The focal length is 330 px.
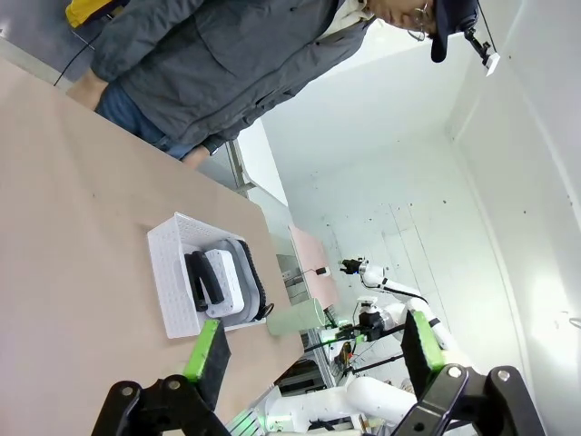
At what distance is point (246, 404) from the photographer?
0.641 m

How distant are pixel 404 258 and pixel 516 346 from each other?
1.745 meters

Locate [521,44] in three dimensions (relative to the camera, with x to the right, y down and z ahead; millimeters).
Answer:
(1721, -1332, 1752)

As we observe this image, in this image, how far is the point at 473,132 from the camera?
3086 millimetres

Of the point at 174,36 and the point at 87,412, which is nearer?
the point at 87,412

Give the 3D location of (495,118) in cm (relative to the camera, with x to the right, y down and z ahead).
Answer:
(192.8, -98.3, 257.8)

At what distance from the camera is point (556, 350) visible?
2253 mm

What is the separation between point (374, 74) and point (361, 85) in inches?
6.58

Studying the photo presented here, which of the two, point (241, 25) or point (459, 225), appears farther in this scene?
point (459, 225)

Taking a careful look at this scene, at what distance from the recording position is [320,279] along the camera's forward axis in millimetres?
2703

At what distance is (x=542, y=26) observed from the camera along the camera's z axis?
143.7 cm

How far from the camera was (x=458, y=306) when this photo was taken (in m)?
3.317

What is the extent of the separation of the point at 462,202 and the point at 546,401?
258.4 cm

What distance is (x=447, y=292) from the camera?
11.209ft

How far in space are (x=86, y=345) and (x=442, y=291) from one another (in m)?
3.738

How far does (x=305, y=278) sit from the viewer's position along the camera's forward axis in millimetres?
2275

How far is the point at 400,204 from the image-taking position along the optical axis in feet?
12.611

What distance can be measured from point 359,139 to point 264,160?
6.990 ft

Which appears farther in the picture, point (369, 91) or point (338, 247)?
point (338, 247)

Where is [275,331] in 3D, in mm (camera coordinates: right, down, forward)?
(-44, 320, 940)

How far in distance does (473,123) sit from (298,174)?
7.302 feet

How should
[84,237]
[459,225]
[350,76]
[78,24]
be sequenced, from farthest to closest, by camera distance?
[459,225] → [350,76] → [78,24] → [84,237]

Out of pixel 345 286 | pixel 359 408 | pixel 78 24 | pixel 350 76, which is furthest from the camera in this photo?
pixel 345 286
